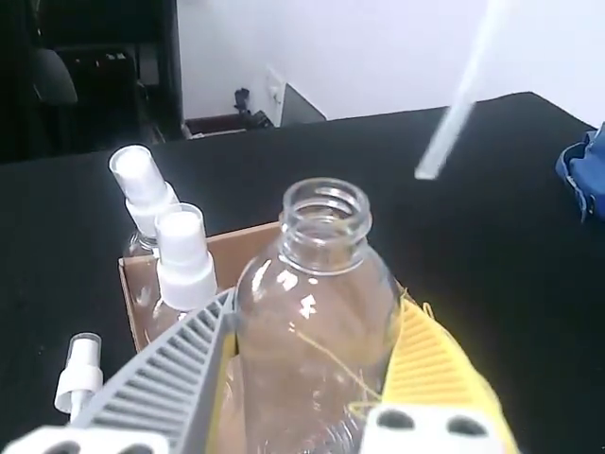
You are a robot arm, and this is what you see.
Operator: Let me know the depth of the spot at <407, 96>. Use centimetres. Tell me briefly.
Robot: Approximately 91.4 cm.
Operator: does the spot at <589, 291> sit further than 20 cm away from the lens
Robot: yes
Operator: Give me the depth of the cardboard box at <249, 242>. Use centimetres. Tell me briefly.
Robot: I'd estimate 31.8 cm.
Operator: please estimate depth for the spot at <264, 214>
Use centimetres. Tell me briefly.
Robot: Roughly 40.1 cm.
